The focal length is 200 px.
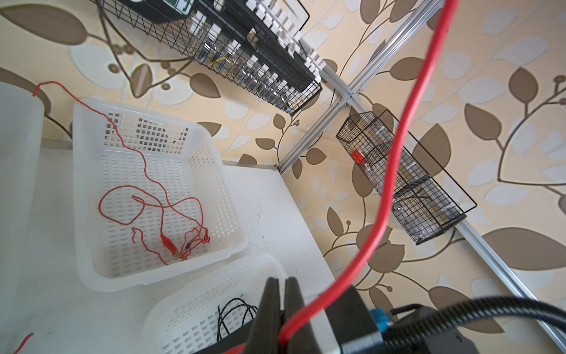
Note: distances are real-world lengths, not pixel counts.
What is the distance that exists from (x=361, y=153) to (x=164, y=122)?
0.548 metres

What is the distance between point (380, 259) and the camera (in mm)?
673

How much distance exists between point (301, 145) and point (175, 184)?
523mm

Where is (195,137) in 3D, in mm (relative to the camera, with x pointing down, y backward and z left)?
(-101, -541, 238)

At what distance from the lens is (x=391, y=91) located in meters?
0.661

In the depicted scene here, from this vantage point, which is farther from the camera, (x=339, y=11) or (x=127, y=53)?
(x=339, y=11)

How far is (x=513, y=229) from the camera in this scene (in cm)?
47.2

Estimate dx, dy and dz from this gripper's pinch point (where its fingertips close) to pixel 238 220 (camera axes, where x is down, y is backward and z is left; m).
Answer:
(0.040, -0.345, 0.097)

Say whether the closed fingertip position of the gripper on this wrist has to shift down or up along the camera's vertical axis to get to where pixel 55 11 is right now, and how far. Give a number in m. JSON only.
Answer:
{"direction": "up", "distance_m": 0.274}

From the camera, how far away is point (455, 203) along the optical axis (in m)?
0.525

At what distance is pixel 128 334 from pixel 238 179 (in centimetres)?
44.5

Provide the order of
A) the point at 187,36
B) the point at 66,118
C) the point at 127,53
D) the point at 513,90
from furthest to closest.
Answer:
1. the point at 513,90
2. the point at 66,118
3. the point at 127,53
4. the point at 187,36

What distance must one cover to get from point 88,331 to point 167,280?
0.374 feet

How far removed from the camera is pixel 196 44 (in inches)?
10.28

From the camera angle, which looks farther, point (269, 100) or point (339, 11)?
point (339, 11)

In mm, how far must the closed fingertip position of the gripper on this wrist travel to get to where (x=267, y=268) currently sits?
369

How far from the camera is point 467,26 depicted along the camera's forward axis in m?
0.535

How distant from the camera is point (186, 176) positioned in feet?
1.763

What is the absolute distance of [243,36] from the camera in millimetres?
275

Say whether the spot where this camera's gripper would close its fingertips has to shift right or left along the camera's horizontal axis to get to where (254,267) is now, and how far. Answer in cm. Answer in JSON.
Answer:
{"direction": "left", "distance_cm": 5.9}

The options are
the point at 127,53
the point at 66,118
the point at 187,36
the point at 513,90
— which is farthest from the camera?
the point at 513,90

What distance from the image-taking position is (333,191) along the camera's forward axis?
790 mm

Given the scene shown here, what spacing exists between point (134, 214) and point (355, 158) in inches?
22.75

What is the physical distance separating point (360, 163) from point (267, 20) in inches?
17.56

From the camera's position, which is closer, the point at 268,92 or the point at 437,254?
the point at 268,92

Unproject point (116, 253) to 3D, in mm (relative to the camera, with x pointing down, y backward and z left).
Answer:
(126, -345, 291)

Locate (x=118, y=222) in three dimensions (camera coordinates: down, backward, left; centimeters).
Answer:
(7.9, -36.3, 30.2)
